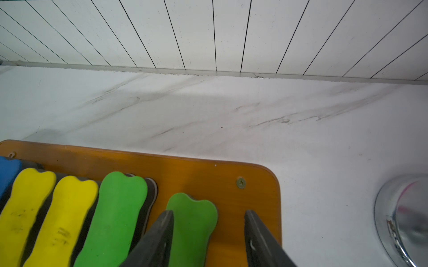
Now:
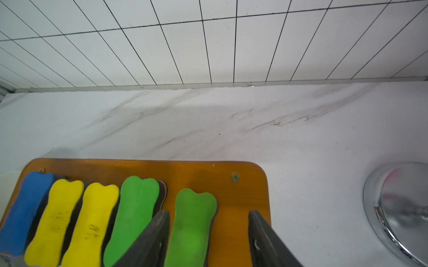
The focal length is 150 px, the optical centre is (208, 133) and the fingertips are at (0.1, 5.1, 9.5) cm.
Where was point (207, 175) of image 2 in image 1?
[206, 176]
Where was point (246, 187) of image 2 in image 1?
[254, 195]
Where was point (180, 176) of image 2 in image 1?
[174, 175]
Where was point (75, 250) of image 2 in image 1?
[39, 259]
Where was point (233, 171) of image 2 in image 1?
[239, 175]
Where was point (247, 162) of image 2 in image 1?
[257, 165]
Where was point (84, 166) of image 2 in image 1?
[62, 153]
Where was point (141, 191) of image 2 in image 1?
[125, 192]
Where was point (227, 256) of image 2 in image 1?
out of view
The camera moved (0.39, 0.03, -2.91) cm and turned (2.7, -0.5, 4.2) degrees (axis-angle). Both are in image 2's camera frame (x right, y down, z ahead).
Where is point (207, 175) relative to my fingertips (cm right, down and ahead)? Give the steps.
Match in image 1: (206, 176)
Lens distortion: small
Without the rotation = (206, 176) rotated by (-2.7, 0.5, -4.2) degrees = (211, 184)
Disparity in y = 184 - 175 = 9 px, too small to triangulate
Estimated depth ~ 15.7 cm
Right of the camera ~ -0.1 cm
Down from the camera ~ 4.1 cm
From the fingertips = (right, down, depth) - fingertips = (-0.1, 4.1, 15.7) - (0.1, 5.1, 9.5) = (-0.2, -1.0, 6.2) cm
Between the fingers? no
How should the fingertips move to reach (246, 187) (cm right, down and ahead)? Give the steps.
Match in image 1: (254, 195)
Lens distortion: small
Without the rotation = (254, 195) rotated by (-2.7, 0.5, -4.2) degrees = (261, 200)
Disparity in x = 261 - 246 = 15 px
Pixels from centre = 261 - 208 = 53 px
Depth = (focal length * move right - pixels from centre * move ahead) / disparity = (150 * 0.39 - 53 * (-2.91)) / 15 = (58.5 - (-154.23)) / 15 = 212.73 / 15 = 14.2 cm
Right of the camera ~ 3.6 cm
Down from the camera ~ 4.7 cm
From the fingertips = (right, down, depth) - fingertips = (3.6, 4.7, 14.2) - (0.1, 5.1, 9.5) = (3.5, -0.4, 4.7) cm
Between the fingers? no
